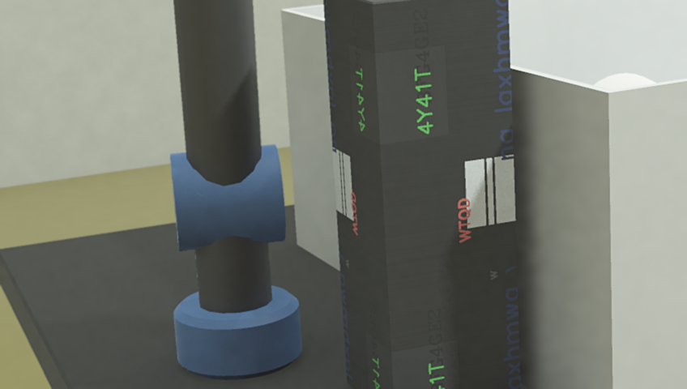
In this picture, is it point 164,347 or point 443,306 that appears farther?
point 164,347

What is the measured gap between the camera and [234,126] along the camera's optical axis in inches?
30.64

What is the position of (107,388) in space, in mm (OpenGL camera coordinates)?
(-130, -107, -810)

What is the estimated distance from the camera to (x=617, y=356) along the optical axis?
696 mm

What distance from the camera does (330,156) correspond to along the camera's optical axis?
97.8 centimetres

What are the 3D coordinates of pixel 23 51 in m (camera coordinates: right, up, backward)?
(-0.913, 0.407, -4.182)

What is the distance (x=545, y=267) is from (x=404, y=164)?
3.76 inches

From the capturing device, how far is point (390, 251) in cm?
71.0

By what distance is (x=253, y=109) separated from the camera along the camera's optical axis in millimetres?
785

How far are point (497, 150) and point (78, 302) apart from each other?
359 mm

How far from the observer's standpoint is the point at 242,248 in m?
0.806

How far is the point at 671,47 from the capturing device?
3.789ft

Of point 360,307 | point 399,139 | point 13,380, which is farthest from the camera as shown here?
point 13,380

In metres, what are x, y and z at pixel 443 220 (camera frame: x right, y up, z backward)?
(0.049, -0.012, -0.717)

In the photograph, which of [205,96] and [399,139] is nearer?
[399,139]

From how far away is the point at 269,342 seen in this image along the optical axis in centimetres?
80.8

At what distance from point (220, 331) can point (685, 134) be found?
274 mm

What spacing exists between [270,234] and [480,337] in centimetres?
13.8

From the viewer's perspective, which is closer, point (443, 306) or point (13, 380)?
point (443, 306)

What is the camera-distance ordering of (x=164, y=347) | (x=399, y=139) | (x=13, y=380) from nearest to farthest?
(x=399, y=139), (x=164, y=347), (x=13, y=380)

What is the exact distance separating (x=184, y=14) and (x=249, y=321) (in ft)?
0.564

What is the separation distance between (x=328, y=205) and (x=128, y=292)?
146 millimetres

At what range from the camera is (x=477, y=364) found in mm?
741
